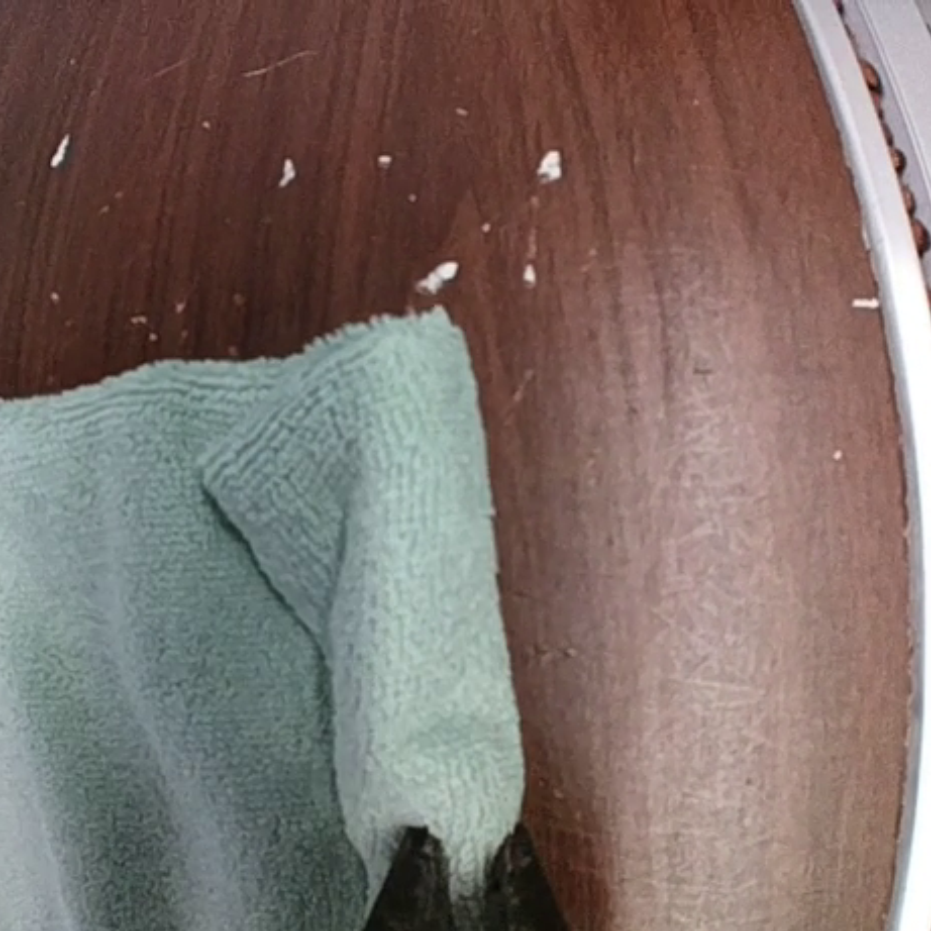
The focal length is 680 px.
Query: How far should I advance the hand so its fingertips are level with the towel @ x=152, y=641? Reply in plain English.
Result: Roughly 2.7cm.
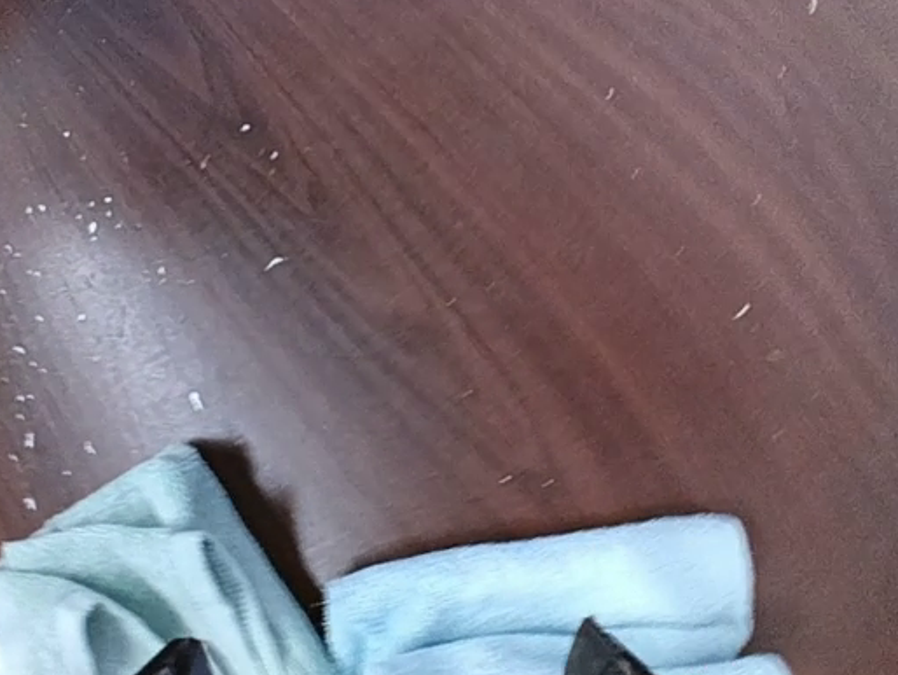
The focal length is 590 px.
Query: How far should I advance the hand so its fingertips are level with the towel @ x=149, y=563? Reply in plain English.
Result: Roughly 9.6cm.
